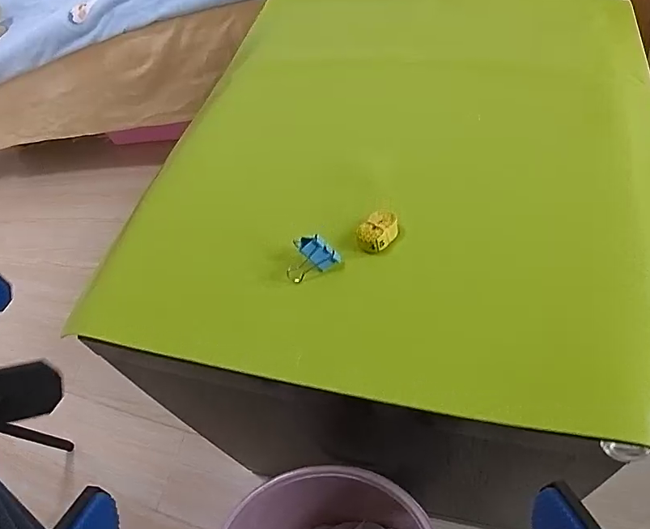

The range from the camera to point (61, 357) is 86.6 centimeters.
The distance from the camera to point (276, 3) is 65.0 centimeters.
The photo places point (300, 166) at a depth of 40.3 centimeters.
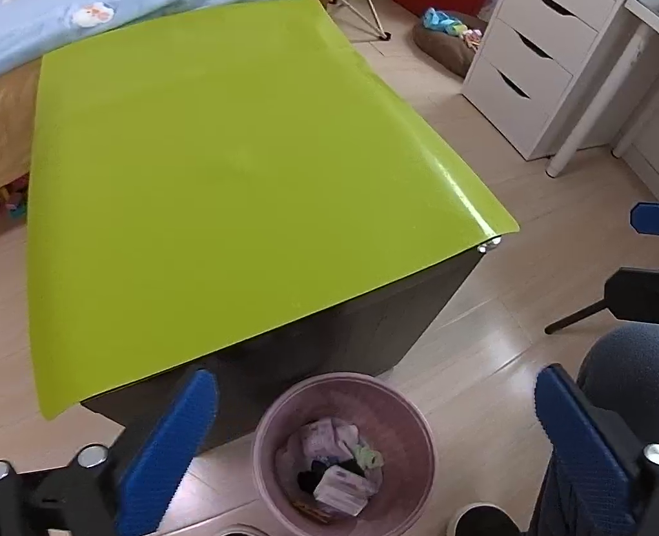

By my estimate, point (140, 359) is 26.0 centimeters from the camera.
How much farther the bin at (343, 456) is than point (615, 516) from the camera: 50.9 centimeters.
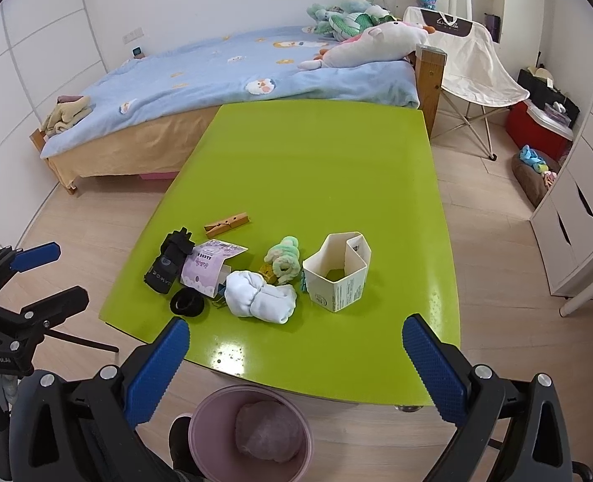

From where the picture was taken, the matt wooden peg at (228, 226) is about 32.9 centimeters away.
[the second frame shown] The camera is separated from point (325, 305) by 30.2 centimeters.
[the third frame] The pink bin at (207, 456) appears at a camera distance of 31.5 centimeters.
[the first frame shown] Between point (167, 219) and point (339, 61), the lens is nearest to point (167, 219).
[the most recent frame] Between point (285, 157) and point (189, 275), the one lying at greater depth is point (285, 157).
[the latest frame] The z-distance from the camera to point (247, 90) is 58.3 centimeters.
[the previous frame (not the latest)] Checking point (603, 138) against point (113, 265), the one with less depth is point (113, 265).
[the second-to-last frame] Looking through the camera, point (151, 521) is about 6.7 centimeters away.
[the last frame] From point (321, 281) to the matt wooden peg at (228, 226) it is 16.5 centimeters.
